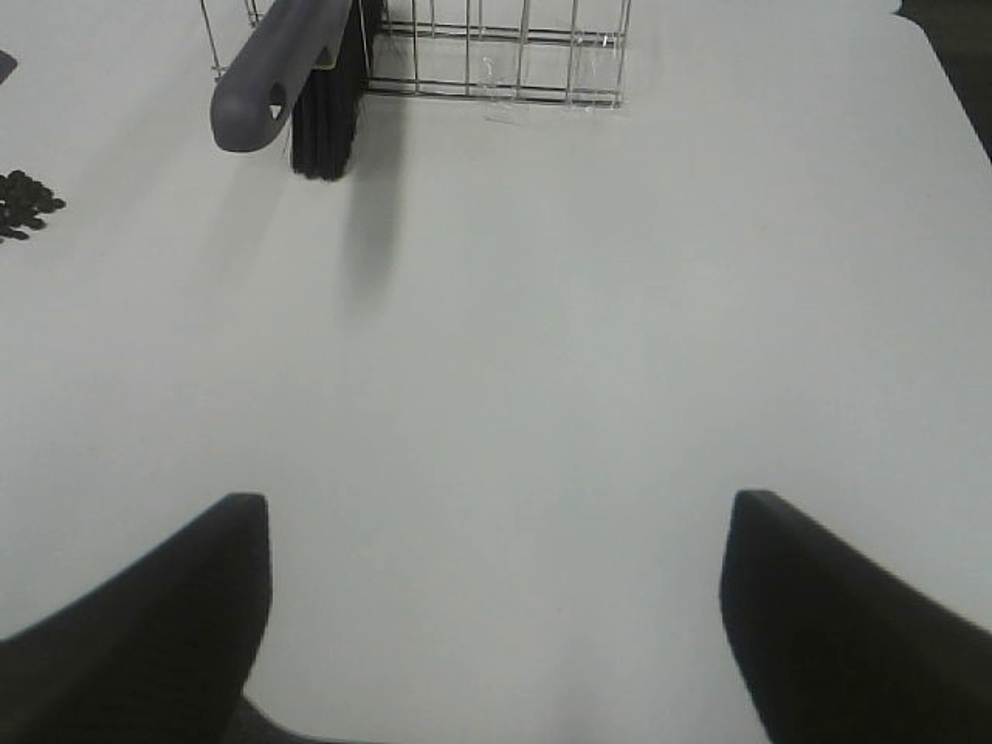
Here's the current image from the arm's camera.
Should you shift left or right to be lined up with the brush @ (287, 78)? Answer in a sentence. The side of the gripper that the brush @ (287, 78) is on is the left.
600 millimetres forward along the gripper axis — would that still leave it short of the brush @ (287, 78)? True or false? false
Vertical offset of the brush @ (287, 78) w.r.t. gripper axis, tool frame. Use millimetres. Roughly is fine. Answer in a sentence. In the end effector frame, the vertical misalignment between the approach axis and the brush @ (287, 78) is 59 millimetres up.
